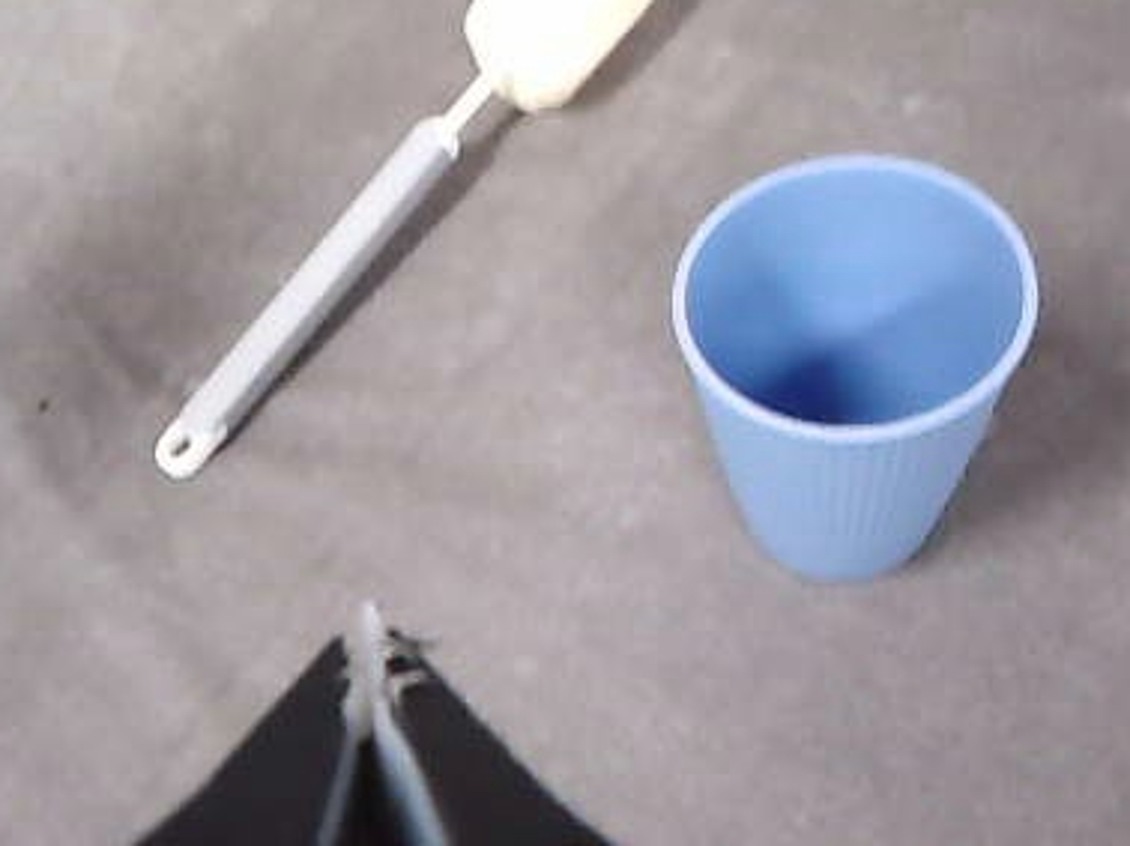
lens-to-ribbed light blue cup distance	378 millimeters
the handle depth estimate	487 millimeters
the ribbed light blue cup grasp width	81 millimeters
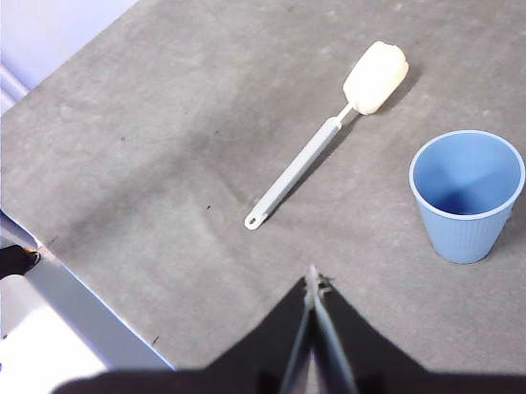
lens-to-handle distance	507 millimeters
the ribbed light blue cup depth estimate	385 millimeters
